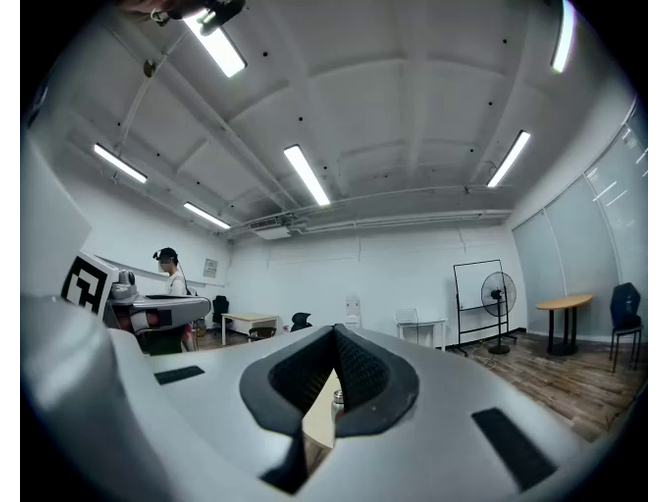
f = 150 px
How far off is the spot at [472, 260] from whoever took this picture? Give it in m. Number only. 2.61
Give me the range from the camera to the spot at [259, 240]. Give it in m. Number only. 4.28
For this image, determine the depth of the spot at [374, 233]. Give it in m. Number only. 3.39
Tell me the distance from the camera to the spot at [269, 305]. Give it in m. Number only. 3.55
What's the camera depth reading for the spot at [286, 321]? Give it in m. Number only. 3.30
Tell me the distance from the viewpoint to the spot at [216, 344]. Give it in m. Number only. 2.44
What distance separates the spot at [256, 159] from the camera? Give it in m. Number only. 2.11
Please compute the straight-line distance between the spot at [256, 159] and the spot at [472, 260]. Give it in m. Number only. 4.74
